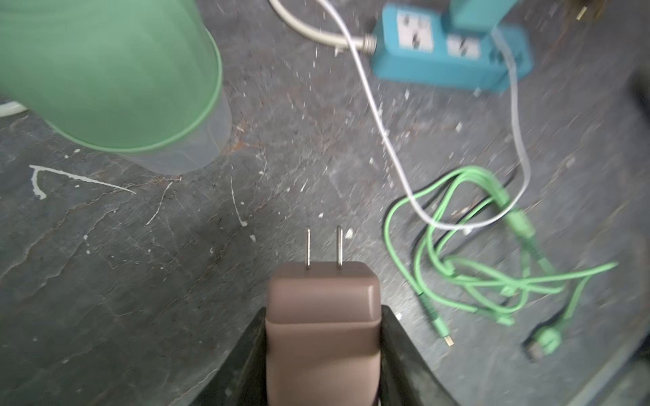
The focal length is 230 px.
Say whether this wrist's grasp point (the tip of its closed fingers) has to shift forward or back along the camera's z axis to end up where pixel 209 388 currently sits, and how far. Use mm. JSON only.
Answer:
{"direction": "back", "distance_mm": 36}

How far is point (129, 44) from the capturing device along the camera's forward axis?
0.269ft

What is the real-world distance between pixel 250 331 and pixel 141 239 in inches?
5.24

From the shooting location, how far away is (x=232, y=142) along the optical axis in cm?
18.7

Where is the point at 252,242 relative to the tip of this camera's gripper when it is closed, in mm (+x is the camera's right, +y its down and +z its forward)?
(-55, -15, 78)

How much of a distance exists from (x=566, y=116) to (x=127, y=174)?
1.438ft

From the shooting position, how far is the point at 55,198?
157mm

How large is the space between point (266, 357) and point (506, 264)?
22.6 cm

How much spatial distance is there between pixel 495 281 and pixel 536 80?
0.757ft

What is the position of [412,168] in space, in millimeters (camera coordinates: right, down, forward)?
(81, -22, 211)

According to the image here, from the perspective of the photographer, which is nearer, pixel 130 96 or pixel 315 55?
pixel 130 96

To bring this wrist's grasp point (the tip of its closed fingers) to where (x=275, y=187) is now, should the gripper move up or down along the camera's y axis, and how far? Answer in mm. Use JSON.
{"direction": "up", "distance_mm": 55}

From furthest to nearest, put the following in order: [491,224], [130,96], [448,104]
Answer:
[448,104] → [491,224] → [130,96]

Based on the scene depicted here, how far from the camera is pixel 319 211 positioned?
18.7 cm

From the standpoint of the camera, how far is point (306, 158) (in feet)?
0.639

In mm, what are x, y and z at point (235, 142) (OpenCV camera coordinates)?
(-73, -39, 187)

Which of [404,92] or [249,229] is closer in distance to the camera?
[249,229]

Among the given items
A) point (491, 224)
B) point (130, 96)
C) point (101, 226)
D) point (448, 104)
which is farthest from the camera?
point (448, 104)

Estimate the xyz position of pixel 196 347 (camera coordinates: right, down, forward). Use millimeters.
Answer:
(-87, 97, 154)

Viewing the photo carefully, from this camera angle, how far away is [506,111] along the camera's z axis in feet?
0.805

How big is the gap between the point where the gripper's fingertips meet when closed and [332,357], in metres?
0.021

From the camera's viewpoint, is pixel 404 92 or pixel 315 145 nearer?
pixel 315 145

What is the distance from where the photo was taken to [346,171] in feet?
0.653

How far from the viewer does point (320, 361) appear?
74mm

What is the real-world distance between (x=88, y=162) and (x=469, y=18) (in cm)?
32.1

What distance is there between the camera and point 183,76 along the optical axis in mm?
102

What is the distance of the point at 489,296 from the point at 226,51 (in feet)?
1.008
